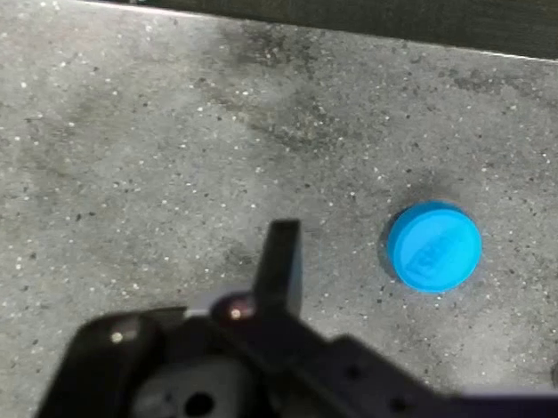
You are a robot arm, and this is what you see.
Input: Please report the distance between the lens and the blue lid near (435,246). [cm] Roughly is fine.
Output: Its depth is about 52 centimetres.
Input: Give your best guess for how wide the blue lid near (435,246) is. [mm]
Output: It's about 78 millimetres across.
